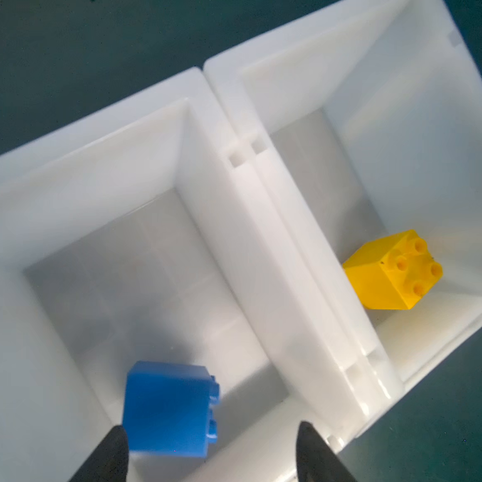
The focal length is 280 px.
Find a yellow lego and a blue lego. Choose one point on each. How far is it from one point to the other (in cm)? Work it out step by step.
Yellow lego: at (391, 271), depth ≈ 15.6 cm
Blue lego: at (172, 392), depth ≈ 13.3 cm
Difference in the image plane ≈ 13.1 cm
Depth difference = 15.6 - 13.3 = 2.3 cm
Distance = √(difference in the image plane² + depth difference²) = √(13.1² + 2.3²) = 13.3 cm
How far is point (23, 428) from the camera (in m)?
0.096
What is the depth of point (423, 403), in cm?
19.7
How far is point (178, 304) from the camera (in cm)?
17.0
